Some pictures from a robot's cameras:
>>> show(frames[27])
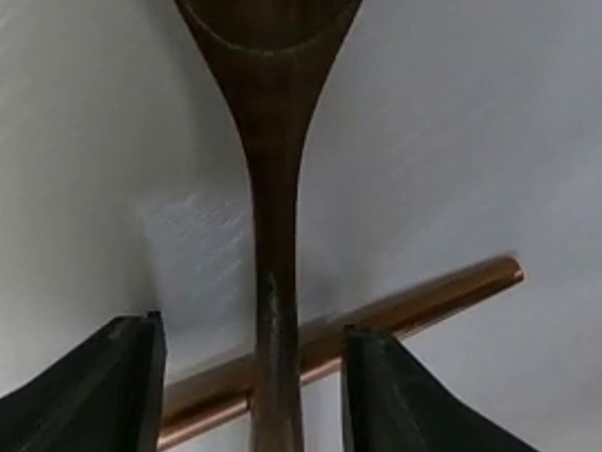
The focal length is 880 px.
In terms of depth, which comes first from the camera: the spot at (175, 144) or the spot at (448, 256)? the spot at (175, 144)
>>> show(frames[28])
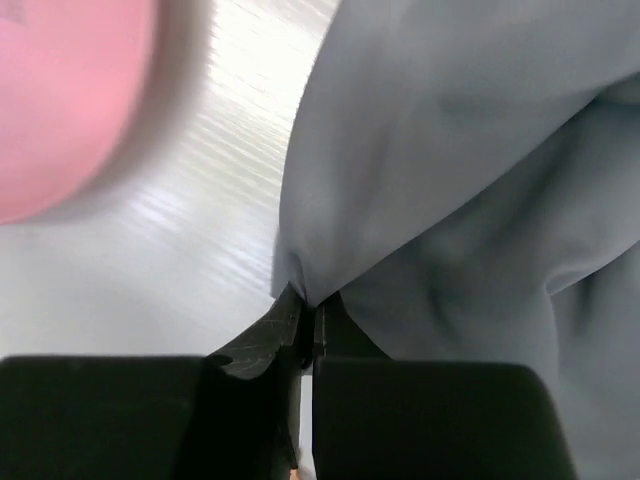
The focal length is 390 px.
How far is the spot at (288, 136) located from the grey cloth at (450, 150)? 70 mm
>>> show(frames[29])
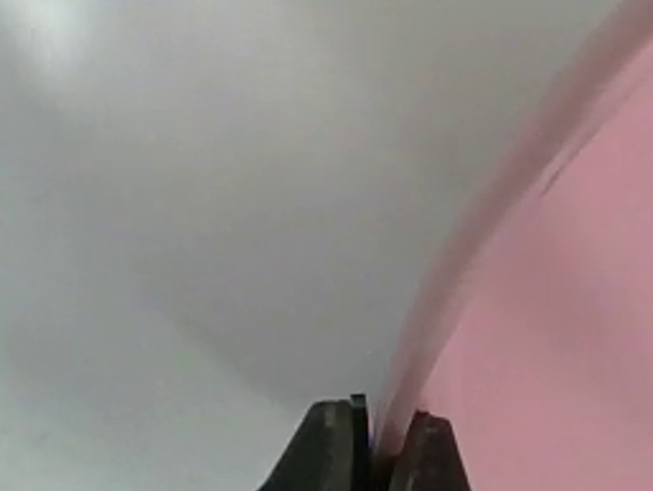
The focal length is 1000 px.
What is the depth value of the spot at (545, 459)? 169 mm
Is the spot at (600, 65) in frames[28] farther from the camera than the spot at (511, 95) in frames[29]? no
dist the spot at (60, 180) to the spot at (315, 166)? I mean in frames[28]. 116 mm
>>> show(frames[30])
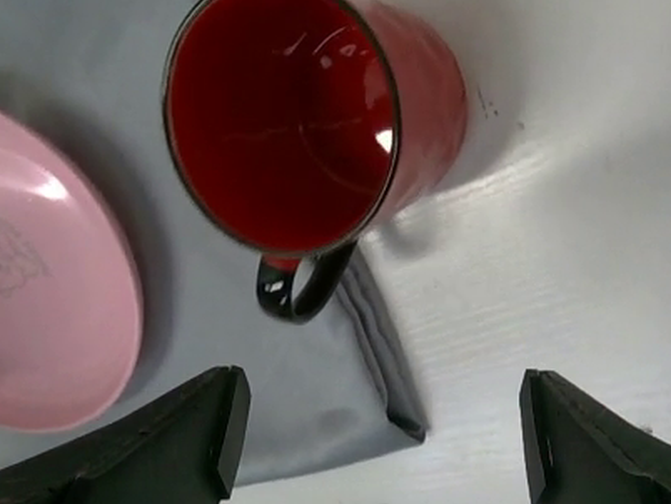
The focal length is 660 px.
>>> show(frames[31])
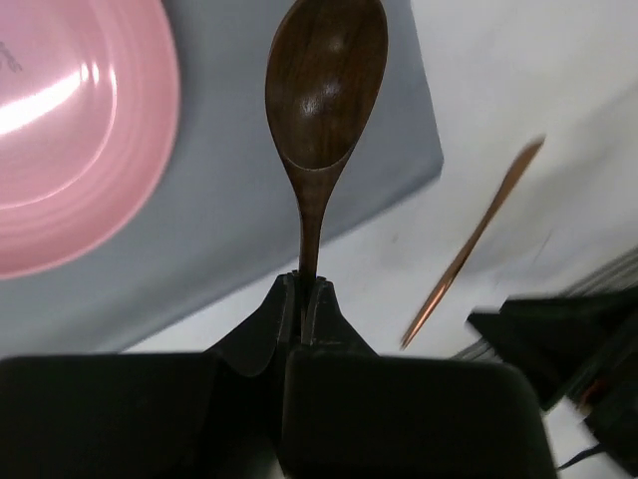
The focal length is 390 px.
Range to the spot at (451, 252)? 332 mm
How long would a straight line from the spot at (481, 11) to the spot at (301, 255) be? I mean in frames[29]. 93 mm
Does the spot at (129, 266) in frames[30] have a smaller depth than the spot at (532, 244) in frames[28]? no
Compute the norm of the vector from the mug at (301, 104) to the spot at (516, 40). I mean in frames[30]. 92 mm
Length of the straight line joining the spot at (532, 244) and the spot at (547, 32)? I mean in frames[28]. 82 mm
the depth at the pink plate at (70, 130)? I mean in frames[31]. 195 mm
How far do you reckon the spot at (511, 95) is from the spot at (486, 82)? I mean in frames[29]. 10 mm
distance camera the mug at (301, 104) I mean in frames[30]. 286 mm
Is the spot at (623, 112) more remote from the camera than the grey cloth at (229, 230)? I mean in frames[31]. yes
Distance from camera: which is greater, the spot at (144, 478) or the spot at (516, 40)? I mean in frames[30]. the spot at (516, 40)
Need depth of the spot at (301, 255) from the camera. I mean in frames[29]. 310 mm
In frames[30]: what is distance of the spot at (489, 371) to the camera 291 mm
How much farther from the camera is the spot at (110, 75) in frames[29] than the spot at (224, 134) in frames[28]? 101 mm
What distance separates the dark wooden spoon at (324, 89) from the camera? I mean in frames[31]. 100 mm
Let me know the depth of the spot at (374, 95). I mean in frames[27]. 131 mm
